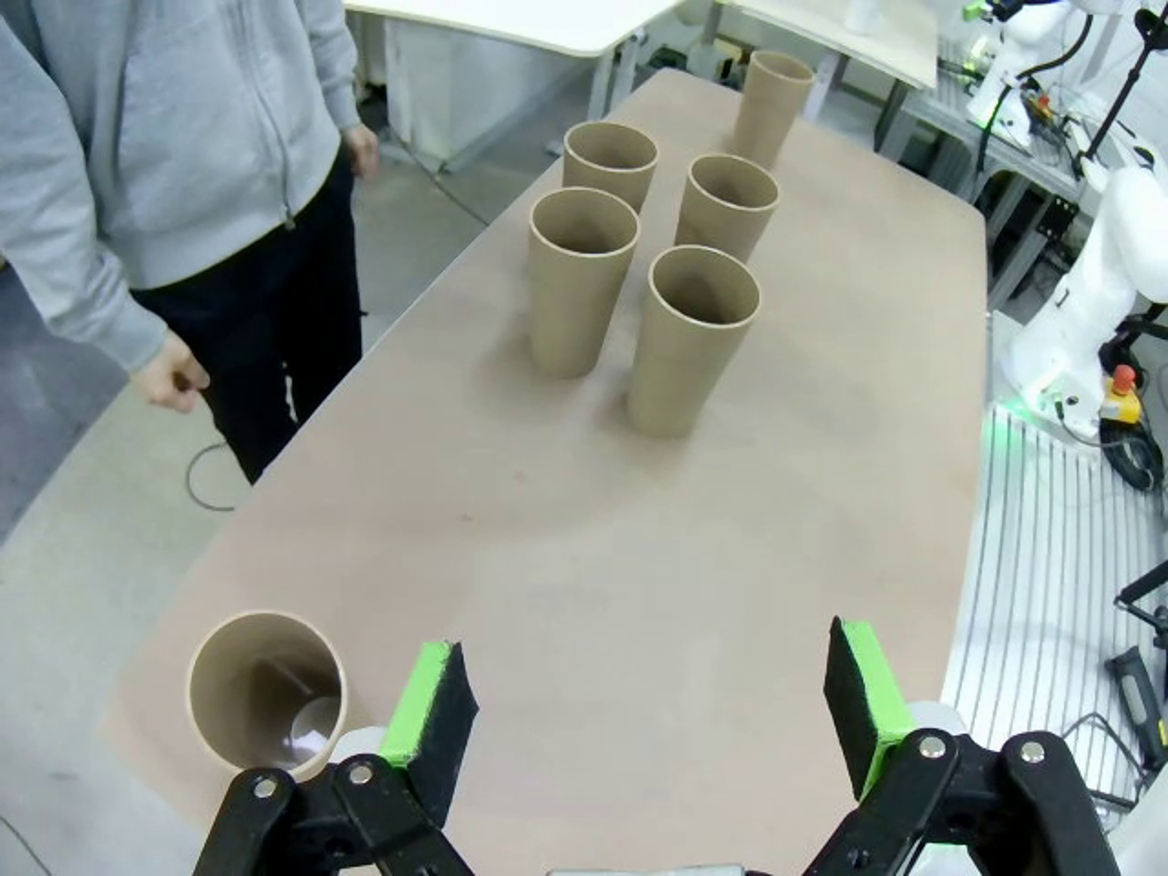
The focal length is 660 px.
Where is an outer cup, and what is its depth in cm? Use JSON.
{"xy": [703, 300], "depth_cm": 53.4}
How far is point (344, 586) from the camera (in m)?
0.477
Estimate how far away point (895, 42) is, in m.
1.670
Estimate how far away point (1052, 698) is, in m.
0.636
